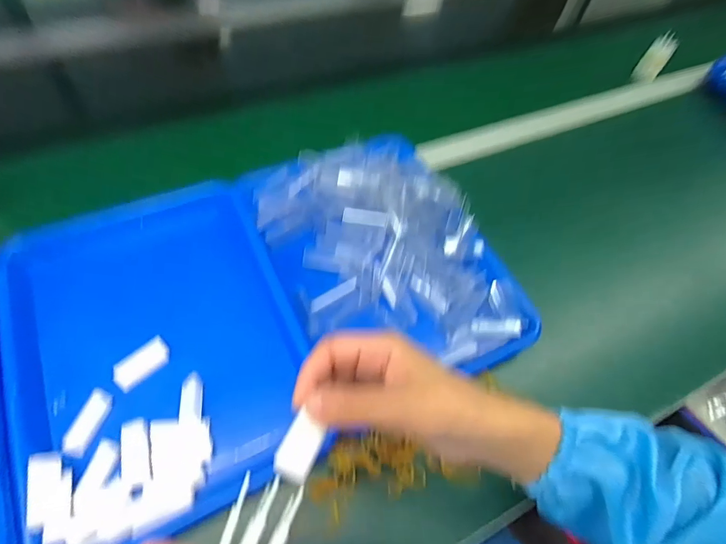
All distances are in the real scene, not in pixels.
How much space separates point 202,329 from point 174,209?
147 millimetres

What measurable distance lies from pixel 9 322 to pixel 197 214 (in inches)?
7.92

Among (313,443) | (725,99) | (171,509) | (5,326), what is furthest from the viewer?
(725,99)

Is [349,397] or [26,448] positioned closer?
[349,397]

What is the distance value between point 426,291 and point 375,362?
0.202 meters

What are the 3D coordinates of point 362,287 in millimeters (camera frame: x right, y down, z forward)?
(0, 16, 439)

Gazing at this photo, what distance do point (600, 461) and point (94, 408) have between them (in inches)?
15.85

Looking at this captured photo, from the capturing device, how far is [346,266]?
1.503 ft

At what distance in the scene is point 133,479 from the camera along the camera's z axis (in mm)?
335

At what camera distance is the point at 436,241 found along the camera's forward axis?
453 mm

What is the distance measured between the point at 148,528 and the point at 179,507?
24 mm

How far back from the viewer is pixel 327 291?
447 millimetres

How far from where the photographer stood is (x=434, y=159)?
63.9 cm

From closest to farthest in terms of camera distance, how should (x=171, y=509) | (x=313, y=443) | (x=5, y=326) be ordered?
1. (x=313, y=443)
2. (x=171, y=509)
3. (x=5, y=326)

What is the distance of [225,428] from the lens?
0.384m

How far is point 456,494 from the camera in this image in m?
0.359

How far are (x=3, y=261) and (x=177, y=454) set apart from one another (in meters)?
0.274

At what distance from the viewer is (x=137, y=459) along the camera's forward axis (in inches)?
13.46

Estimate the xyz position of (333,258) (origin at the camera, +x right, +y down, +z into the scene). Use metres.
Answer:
(-0.033, -0.015, 0.467)

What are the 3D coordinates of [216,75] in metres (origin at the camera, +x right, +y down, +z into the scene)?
(-0.418, -0.566, 1.175)

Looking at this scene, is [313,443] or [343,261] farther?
[343,261]

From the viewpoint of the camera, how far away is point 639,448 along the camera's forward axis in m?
0.254
